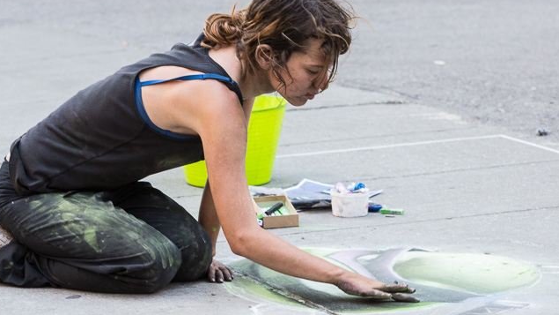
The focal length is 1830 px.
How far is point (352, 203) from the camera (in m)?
7.89
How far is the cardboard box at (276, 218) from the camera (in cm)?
768.7
